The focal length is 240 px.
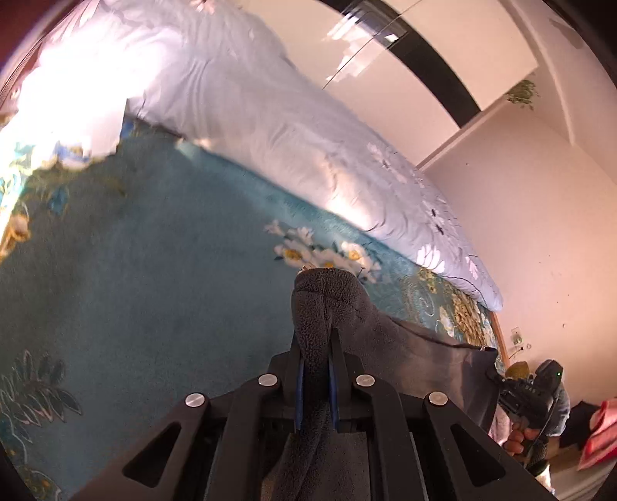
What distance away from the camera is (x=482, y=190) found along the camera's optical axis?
2.246m

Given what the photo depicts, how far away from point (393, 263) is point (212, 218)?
384mm

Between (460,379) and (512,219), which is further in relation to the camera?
(512,219)

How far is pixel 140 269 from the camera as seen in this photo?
0.190m

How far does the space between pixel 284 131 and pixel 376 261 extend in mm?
304

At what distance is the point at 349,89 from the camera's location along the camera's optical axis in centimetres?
127.9

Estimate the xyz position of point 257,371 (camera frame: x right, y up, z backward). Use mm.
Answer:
(-54, -101, -217)

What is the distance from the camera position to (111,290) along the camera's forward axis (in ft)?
0.527

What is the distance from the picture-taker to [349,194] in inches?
17.58

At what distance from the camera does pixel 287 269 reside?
0.312 meters

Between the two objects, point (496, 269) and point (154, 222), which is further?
point (496, 269)

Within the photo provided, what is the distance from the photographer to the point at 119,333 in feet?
0.491

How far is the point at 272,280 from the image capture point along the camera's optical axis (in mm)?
288

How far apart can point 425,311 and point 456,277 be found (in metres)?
0.287

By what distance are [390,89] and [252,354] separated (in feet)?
5.986

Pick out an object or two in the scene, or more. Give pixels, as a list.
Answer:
- dark grey fleece garment [328,305]

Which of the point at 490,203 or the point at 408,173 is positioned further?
the point at 490,203

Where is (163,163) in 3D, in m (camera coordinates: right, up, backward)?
(-0.213, 0.152, -0.265)
